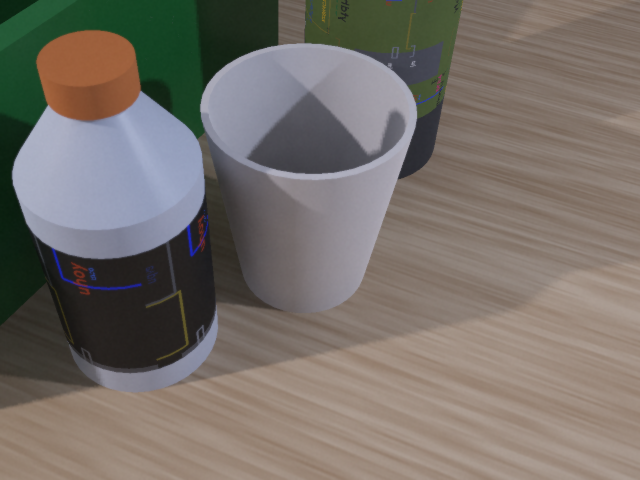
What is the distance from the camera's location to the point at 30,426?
317mm

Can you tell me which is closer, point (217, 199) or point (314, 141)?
point (314, 141)

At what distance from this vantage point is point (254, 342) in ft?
1.144

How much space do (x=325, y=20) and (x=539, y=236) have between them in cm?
15.3

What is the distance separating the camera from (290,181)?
0.282 metres

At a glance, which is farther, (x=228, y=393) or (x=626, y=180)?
(x=626, y=180)

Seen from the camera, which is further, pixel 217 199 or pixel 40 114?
pixel 217 199

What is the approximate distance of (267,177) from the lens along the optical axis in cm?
28.4

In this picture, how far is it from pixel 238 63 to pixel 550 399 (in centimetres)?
19.5

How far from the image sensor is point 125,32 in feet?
1.133

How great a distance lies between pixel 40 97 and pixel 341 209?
130mm

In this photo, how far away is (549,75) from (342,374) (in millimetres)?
262

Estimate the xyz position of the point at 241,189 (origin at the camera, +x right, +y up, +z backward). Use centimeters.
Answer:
(-3.0, 1.9, -29.9)

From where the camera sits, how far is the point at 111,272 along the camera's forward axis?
0.889 feet

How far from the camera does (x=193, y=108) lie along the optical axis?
42.2 centimetres

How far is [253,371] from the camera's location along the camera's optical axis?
1.111 feet

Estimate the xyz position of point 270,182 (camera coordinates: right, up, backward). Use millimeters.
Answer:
(-18, 21, -286)
